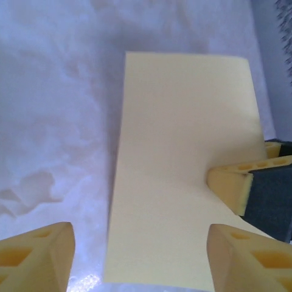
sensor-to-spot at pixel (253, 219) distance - 17 centimeters
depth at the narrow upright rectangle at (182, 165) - 20 centimeters
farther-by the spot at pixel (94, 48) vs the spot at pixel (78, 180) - 3 centimeters
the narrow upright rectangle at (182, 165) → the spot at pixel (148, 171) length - 3 centimeters
